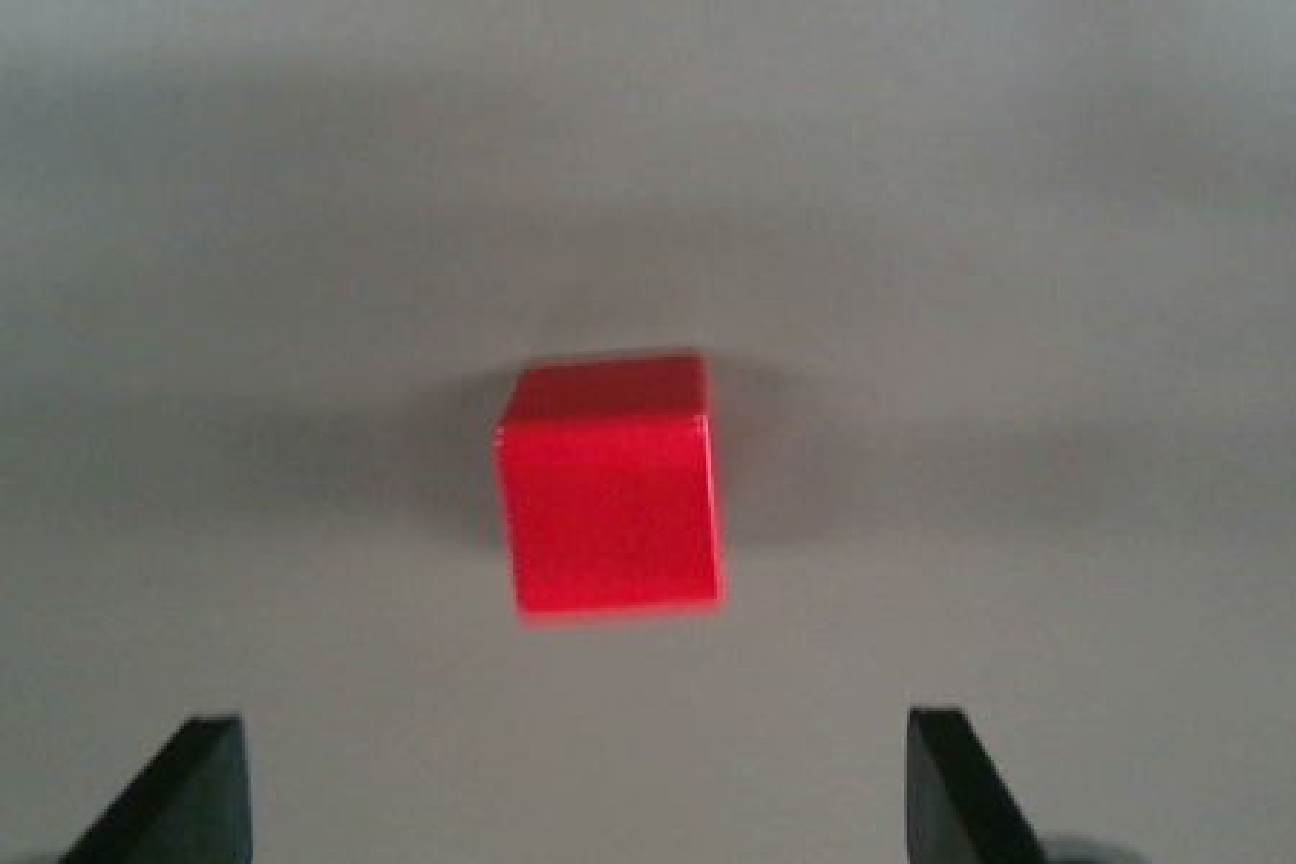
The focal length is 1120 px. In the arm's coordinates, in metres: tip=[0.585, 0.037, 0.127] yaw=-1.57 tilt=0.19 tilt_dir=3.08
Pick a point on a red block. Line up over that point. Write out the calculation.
Red block: at (603, 442)
Going straight down, the gripper lands at: (613, 471)
Gap right in the picture ≈ -0.002 m
Gap up in the picture ≈ 0.007 m
Picture right, in the arm's axes = (cos(yaw), sin(yaw)) = (cos(-1.57), sin(-1.57)) = (0.001, -1.000)
Picture up, in the arm's axes = (-sin(yaw), cos(yaw)) = (1.000, 0.001)
Move = gap right × picture right + gap up × picture up = -0.002 × (0.001, -1.000) + 0.007 × (1.000, 0.001) = (0.007, 0.002) m
Target = tip + move = (0.585, 0.037) + (0.007, 0.002) = (0.592, 0.039) m
Distance to move = √(0.007² + 0.002²) = 0.007 m
Lined up to begin with (within 0.02 m)? 0.007 < 0.02, so yes
